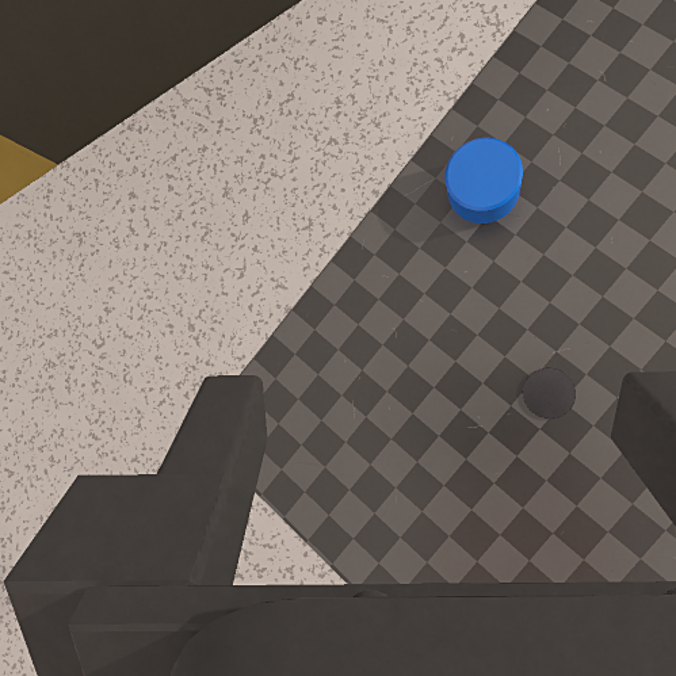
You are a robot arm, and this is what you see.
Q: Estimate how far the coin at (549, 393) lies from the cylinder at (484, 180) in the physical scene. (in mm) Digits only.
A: 105
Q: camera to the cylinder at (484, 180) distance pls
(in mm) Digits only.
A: 254
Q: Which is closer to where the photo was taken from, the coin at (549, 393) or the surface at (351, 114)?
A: coin at (549, 393)
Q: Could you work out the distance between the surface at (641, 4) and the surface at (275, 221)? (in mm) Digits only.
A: 214
